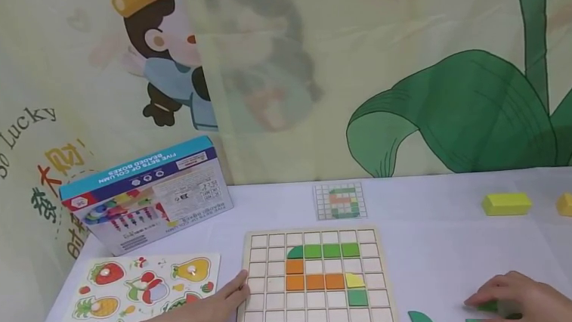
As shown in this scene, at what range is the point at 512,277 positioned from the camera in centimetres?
43.6

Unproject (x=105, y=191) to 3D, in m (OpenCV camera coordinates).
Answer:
(-0.252, 0.048, 0.491)

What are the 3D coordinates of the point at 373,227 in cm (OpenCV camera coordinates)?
(14.3, 12.1, 57.5)

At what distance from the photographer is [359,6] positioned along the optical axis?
0.468 meters

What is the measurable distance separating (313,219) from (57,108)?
0.487m

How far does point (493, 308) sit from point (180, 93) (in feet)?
1.845

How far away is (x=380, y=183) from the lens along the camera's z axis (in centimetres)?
66.1

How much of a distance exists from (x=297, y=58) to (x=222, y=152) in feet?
0.734

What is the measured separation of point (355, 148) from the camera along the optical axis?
625mm

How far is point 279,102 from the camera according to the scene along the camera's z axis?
1.854 ft

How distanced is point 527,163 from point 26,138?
0.879 m

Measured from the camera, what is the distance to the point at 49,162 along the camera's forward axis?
666mm

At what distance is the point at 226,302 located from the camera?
0.435m

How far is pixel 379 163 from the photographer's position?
0.648 metres

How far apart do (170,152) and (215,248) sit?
18.8cm

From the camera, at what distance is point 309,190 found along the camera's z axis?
661mm

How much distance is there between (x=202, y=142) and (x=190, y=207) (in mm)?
130

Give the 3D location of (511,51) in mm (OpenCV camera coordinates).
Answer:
(295, -156, 496)
